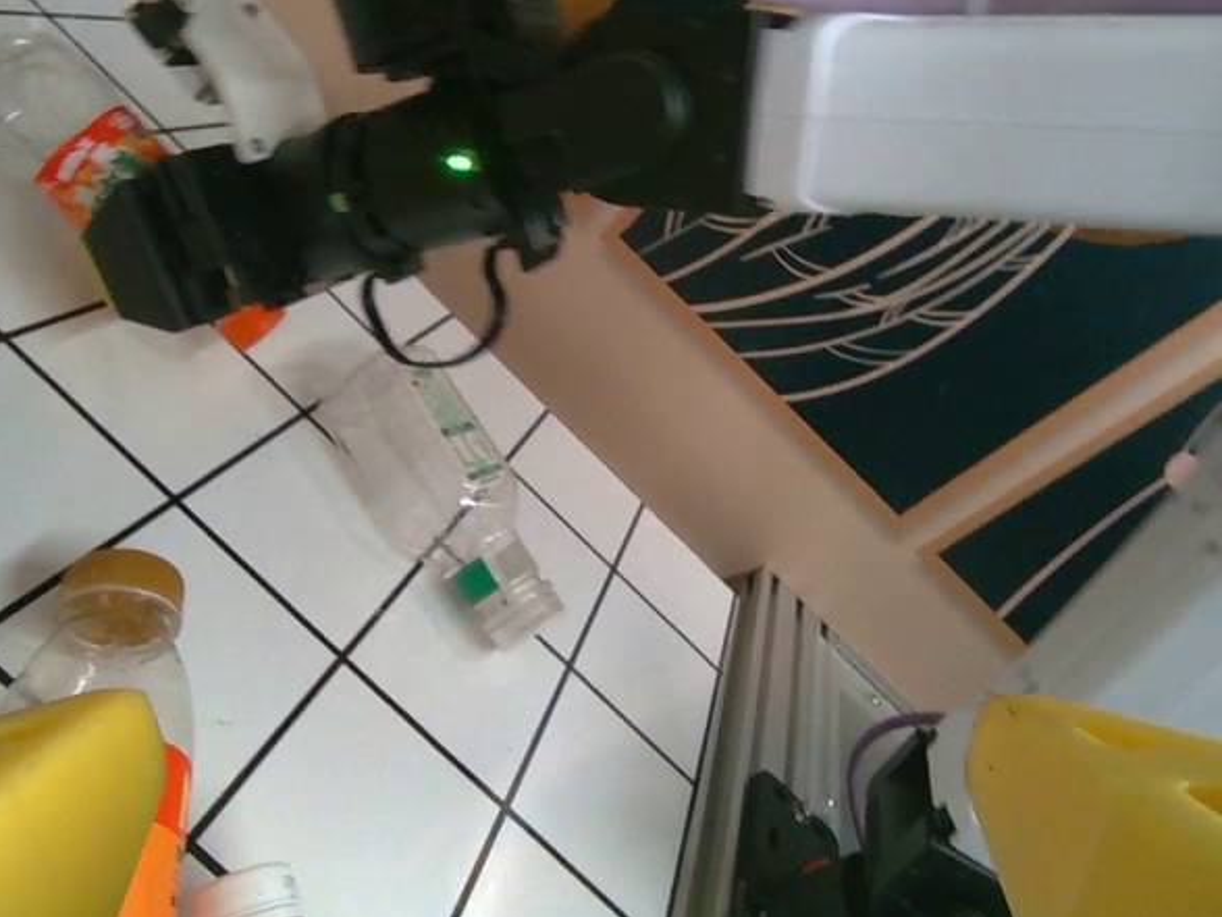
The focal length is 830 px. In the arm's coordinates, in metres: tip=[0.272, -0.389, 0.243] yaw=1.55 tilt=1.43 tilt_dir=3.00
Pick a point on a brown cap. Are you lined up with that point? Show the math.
Brown cap: at (123, 579)
Spot straight below the gripper: below the image
Offset right in the image ~ -0.039 m
Offset up in the image ~ 0.133 m
Image right, in the arm's axes = (cos(yaw), sin(yaw)) = (cos(1.55), sin(1.55)) = (0.021, 1.000)
Image up, in the arm's axes = (-sin(yaw), cos(yaw)) = (-1.000, 0.021)
Move = offset right * image right + offset up * image up = -0.039 * (0.021, 1.000) + 0.133 * (-1.000, 0.021) = (-0.134, -0.036) m
New position = tip + move = (0.272, -0.389) + (-0.134, -0.036) = (0.138, -0.425) m
Distance to move = sqrt((-0.134)**2 + (-0.036)**2) = 0.139 m
Lined up (within 0.02 m)? 0.139 >= 0.02, so no
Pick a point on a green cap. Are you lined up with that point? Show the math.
Green cap: at (476, 583)
Spot straight below the gripper: below the image
Offset right in the image ~ 0.106 m
Offset up in the image ~ 0.225 m
Image right, in the arm's axes = (cos(yaw), sin(yaw)) = (cos(1.55), sin(1.55)) = (0.021, 1.000)
Image up, in the arm's axes = (-sin(yaw), cos(yaw)) = (-1.000, 0.021)
Move = offset right * image right + offset up * image up = 0.106 * (0.021, 1.000) + 0.225 * (-1.000, 0.021) = (-0.223, 0.111) m
New position = tip + move = (0.272, -0.389) + (-0.223, 0.111) = (0.049, -0.278) m
Distance to move = sqrt((-0.223)**2 + 0.111**2) = 0.249 m
Lined up (within 0.02 m)? 0.249 >= 0.02, so no
